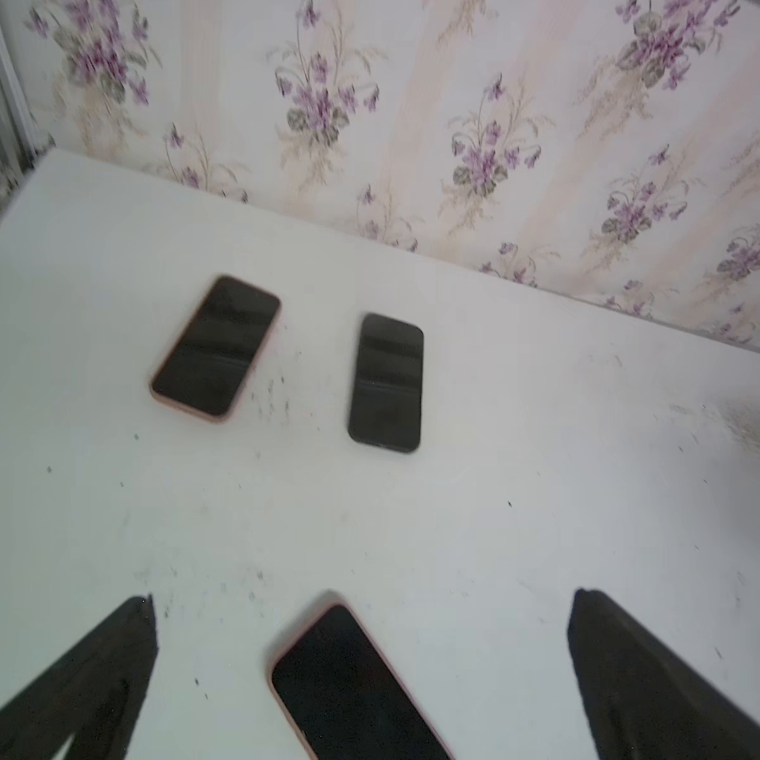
Query: Tell me how much farther the gripper must advance to line up with the salmon-pink phone case located at (x=170, y=402). Give it in millimeters. A rough figure will do. Just the number.
Result: 265
Query: State the lateral offset of the salmon-pink phone case located at (x=170, y=402) with respect to the gripper tips. Give it in millimeters. A rough figure will do.
Result: left 168
